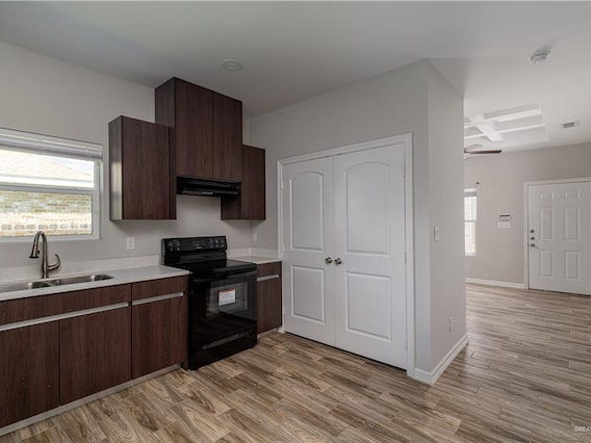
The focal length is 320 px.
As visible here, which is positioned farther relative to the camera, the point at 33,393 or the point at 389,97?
the point at 389,97

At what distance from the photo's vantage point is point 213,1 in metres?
1.96

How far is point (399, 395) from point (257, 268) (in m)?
1.79

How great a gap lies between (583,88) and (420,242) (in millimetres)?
2465

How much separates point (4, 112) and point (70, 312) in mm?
1597

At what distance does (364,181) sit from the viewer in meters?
3.02

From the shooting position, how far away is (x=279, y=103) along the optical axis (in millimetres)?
3628

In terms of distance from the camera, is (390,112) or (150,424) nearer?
(150,424)

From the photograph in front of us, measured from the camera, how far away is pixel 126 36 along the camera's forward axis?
92.1 inches

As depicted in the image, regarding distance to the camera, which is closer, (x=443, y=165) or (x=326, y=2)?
(x=326, y=2)

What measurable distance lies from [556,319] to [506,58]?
349 cm

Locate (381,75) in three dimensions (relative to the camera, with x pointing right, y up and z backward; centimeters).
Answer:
(79, 134, -289)

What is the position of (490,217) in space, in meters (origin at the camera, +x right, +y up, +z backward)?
(3.86, 0.07, -6.20)

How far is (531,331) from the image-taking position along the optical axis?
3724mm

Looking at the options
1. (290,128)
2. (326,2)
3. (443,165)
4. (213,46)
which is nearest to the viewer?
(326,2)

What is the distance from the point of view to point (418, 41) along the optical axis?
236 cm

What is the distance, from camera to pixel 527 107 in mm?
3722

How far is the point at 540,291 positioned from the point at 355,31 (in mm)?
5830

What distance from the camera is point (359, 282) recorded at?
10.1 ft

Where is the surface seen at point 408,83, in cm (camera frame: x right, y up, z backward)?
(98, 119, -272)

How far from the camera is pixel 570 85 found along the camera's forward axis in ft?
10.2

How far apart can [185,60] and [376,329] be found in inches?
115

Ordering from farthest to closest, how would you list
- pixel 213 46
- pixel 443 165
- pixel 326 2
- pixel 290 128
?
pixel 290 128, pixel 443 165, pixel 213 46, pixel 326 2
